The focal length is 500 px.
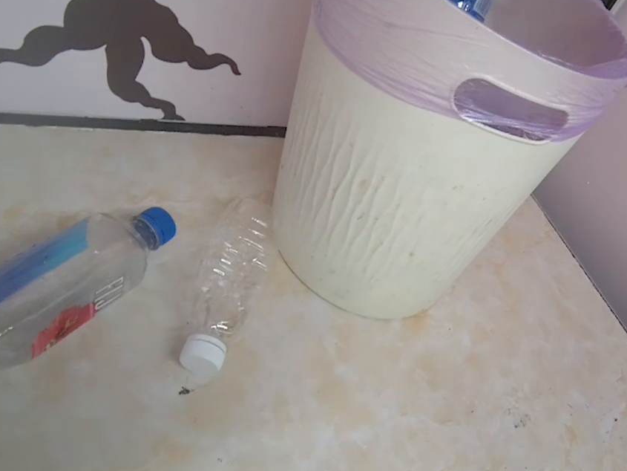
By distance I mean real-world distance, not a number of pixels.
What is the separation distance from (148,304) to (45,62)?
10.44 inches

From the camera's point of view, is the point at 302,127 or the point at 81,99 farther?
the point at 81,99

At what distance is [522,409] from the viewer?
494 mm

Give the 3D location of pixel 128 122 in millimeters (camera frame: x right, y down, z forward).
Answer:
(-195, -114, 612)

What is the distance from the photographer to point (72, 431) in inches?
14.96

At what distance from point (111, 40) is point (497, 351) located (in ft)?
1.680

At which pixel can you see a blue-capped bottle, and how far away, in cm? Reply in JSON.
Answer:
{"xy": [55, 288], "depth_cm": 44.5}

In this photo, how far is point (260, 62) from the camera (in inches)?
25.28

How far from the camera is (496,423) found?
0.473m

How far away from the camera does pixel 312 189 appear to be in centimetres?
44.9

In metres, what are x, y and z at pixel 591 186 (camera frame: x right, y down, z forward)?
(0.451, -0.076, 0.741)

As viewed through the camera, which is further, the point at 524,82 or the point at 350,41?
the point at 350,41

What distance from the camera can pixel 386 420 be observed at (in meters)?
0.445

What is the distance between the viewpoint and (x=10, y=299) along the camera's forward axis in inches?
16.69

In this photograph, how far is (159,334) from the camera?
0.445 m

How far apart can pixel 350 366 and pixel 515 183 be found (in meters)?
0.221

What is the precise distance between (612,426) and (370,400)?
306 millimetres
